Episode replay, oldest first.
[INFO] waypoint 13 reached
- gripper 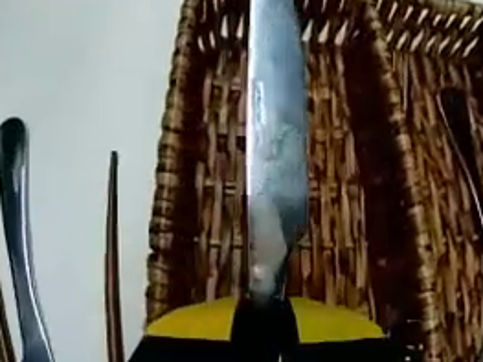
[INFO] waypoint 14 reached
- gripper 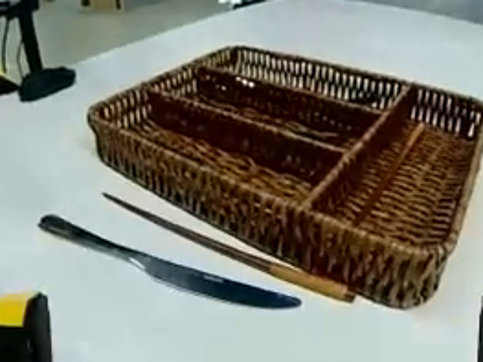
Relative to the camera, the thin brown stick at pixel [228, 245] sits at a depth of 11.5 inches.
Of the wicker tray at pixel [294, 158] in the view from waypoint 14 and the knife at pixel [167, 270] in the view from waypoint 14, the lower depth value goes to the knife.
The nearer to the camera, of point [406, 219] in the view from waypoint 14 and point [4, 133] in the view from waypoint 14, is point [406, 219] in the view from waypoint 14.
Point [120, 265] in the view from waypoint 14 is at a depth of 10.6 inches.
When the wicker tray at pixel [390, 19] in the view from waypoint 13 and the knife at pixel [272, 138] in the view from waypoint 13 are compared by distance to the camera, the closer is the knife.
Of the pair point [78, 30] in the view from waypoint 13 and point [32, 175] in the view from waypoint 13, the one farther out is point [78, 30] in the view from waypoint 13.
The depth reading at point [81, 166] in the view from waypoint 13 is 6.7 inches.
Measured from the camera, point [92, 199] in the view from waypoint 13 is 6.4 inches away.
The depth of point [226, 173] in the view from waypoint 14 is 14.1 inches.
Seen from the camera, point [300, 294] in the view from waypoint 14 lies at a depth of 9.7 inches.
